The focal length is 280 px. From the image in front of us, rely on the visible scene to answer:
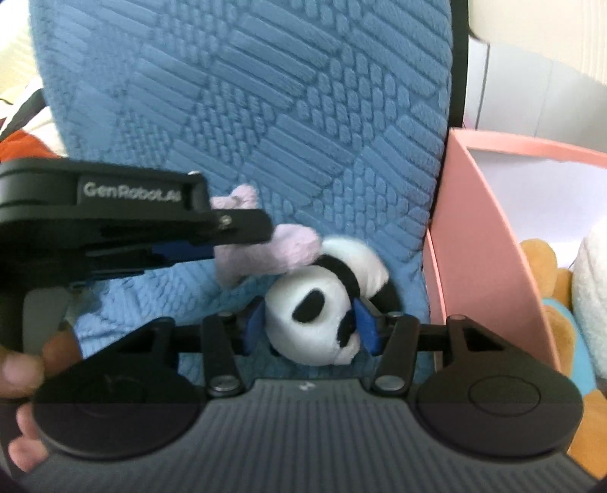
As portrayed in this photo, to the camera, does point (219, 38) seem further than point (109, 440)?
Yes

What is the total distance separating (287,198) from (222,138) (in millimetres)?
65

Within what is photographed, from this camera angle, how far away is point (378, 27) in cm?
11.2

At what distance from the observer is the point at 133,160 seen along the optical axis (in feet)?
0.705

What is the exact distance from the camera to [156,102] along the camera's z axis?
0.571 feet

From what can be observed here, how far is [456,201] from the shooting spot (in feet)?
0.455

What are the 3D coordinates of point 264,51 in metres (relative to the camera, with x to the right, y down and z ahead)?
(-0.027, -0.113, 0.136)

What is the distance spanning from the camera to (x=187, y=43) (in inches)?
5.48

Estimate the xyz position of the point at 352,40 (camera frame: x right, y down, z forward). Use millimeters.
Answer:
(22, -108, 121)

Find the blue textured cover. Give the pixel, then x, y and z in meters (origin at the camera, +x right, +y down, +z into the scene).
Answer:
(304, 114), at (-0.004, -0.078, 0.159)

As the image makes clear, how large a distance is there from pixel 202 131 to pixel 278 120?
0.063 metres

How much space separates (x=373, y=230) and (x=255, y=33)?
0.153 metres

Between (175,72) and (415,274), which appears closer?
(175,72)

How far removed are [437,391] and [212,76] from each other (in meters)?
0.199

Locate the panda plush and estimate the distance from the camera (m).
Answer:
(315, 315), 0.121 m

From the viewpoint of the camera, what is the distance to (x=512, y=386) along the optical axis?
0.159 feet

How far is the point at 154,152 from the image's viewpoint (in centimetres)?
20.6

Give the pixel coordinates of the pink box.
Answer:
[486,243]

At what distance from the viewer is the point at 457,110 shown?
0.127 metres

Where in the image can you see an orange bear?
(546, 262)

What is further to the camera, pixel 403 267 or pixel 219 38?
pixel 403 267
